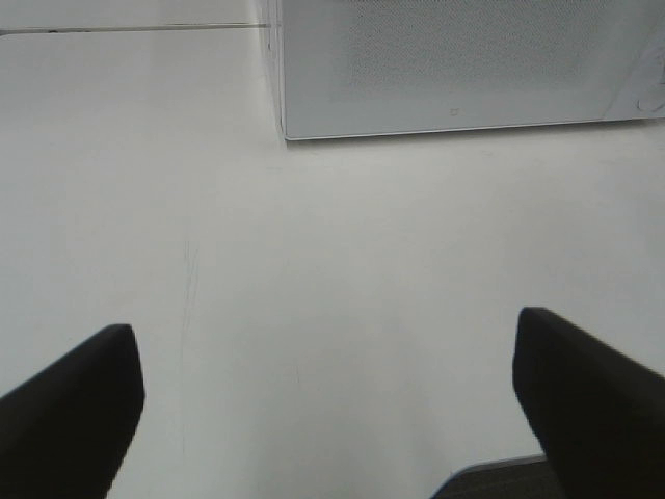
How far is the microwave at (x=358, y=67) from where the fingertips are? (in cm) about 38.9cm
